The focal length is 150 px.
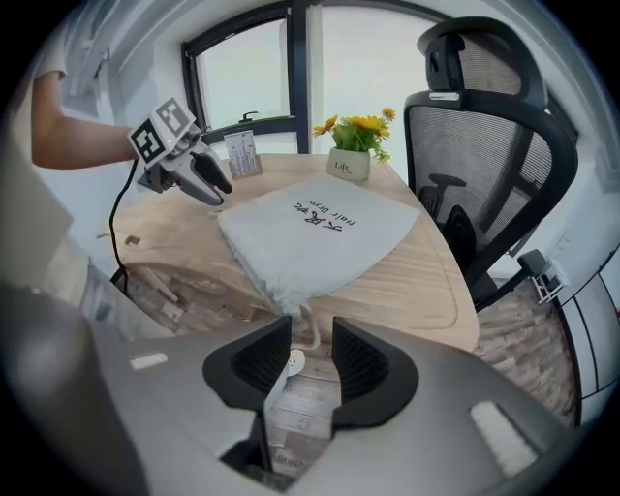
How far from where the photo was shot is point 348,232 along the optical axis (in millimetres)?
205

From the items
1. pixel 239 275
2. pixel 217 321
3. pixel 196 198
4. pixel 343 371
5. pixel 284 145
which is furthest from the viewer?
pixel 284 145

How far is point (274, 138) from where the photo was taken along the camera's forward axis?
873mm

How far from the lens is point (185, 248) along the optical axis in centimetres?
20.6

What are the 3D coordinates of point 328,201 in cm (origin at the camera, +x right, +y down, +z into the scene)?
(3.2, -8.4, 27.5)

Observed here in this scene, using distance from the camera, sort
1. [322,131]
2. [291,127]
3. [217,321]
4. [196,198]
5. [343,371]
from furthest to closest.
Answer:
[291,127], [322,131], [196,198], [217,321], [343,371]

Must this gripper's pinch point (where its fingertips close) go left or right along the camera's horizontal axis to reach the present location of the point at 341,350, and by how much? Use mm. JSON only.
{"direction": "right", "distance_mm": 28}

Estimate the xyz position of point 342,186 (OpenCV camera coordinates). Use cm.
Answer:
(6.8, -13.4, 31.3)

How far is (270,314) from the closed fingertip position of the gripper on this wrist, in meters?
0.050

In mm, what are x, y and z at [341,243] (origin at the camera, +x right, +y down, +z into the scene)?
(38, -2, 189)

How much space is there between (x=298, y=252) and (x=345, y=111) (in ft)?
3.350

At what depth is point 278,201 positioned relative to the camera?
26.3 centimetres

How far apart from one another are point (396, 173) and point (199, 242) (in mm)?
594

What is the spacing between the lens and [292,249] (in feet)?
0.586

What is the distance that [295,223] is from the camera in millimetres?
221

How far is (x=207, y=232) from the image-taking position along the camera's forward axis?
0.232 meters

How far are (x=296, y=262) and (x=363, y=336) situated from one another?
0.109m

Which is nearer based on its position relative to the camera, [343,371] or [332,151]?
[343,371]

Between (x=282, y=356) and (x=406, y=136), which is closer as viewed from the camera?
(x=282, y=356)

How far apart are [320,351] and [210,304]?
131 mm

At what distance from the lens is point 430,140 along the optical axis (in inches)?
11.70

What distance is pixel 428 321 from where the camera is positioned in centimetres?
11.9

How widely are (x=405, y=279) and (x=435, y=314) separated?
5.3 centimetres

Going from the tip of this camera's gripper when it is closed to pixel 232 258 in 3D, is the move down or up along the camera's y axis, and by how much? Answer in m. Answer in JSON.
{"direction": "up", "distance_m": 0.035}

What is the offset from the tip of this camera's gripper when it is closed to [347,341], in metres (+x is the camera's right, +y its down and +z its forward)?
(0.030, 0.010, -0.022)

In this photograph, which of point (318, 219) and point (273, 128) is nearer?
point (318, 219)

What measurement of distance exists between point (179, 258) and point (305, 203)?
241 mm
